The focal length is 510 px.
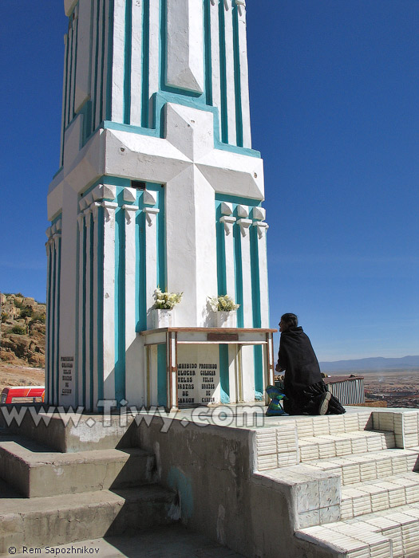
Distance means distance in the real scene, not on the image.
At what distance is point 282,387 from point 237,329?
7.86 ft

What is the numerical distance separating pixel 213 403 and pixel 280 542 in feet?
17.3

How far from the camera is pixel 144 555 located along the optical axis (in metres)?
5.27

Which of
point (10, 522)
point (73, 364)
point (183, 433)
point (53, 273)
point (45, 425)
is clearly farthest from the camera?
point (53, 273)

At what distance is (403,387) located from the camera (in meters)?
38.7

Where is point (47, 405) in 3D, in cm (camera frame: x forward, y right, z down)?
(1077, -342, 267)

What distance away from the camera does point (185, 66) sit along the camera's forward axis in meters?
10.9

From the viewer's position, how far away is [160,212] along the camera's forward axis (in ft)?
33.0

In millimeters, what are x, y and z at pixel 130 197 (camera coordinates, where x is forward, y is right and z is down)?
(9641, -1493, -1546)

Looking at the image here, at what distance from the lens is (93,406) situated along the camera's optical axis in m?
9.06

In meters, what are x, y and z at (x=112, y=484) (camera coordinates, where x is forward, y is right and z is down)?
(6.58, -1.26, 2.65)

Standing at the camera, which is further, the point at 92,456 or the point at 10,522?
the point at 92,456

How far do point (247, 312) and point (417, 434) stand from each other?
4.81m

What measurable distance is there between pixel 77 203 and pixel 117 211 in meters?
1.49

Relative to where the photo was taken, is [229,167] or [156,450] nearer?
[156,450]

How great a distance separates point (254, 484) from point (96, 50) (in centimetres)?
958

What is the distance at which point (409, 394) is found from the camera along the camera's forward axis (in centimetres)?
2844

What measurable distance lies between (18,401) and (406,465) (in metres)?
16.9

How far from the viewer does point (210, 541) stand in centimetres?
559

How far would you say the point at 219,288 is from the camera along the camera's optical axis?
1053 centimetres

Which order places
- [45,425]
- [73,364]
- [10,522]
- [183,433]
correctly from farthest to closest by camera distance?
[73,364], [45,425], [183,433], [10,522]

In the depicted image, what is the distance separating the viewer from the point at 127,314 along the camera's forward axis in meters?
9.25

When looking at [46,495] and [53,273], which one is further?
[53,273]
